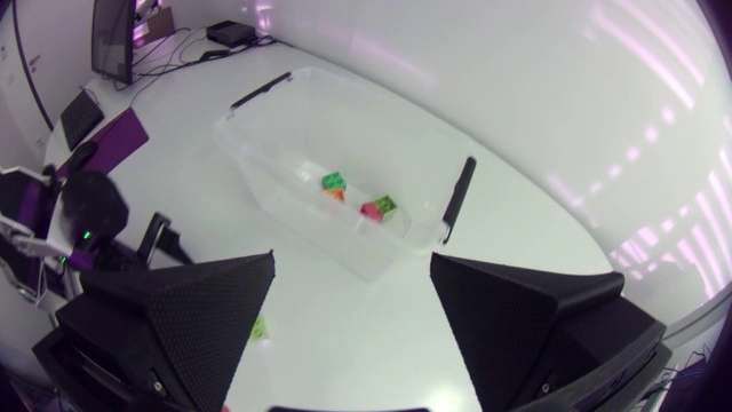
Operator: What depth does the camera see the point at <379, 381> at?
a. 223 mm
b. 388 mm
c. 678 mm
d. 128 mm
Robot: a.
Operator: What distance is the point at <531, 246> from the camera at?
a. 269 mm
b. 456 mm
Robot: b.
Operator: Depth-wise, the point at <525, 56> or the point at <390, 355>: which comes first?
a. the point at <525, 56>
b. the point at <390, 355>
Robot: b.
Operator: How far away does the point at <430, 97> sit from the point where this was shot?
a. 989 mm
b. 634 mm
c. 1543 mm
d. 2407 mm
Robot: b.
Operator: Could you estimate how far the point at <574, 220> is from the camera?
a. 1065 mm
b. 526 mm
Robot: b.
